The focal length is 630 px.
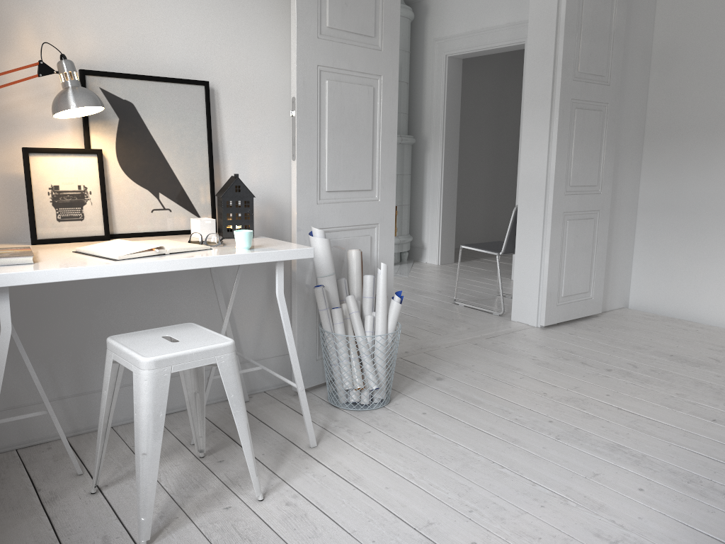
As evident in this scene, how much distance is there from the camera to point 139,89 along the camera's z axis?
2392mm

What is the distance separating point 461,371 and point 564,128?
1753 millimetres

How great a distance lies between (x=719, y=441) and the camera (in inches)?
98.8

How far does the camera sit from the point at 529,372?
3.31m

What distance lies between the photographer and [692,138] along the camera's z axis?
439 centimetres

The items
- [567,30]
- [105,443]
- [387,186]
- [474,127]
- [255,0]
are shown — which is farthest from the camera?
[474,127]

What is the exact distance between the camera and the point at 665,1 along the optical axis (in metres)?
4.46

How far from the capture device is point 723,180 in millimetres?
4253

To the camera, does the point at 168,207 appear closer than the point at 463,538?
No

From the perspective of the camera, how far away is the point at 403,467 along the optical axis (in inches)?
88.6

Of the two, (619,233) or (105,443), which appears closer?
(105,443)

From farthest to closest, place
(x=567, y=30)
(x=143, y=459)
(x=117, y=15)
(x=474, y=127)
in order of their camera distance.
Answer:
(x=474, y=127) → (x=567, y=30) → (x=117, y=15) → (x=143, y=459)

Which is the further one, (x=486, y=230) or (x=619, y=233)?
(x=486, y=230)

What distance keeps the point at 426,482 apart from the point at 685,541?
79 centimetres

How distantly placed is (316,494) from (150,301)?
108 centimetres

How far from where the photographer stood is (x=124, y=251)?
1945mm

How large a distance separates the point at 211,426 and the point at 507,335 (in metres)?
2.13

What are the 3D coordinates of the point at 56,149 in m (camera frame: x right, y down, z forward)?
(-1.08, -0.42, 2.21)

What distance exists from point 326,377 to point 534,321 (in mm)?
1899

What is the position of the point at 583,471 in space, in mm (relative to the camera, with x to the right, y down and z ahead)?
(789, 721, 2247)

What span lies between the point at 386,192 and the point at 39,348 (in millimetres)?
1712

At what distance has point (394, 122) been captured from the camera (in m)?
3.15

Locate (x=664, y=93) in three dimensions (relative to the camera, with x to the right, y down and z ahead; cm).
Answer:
(217, -127, 452)
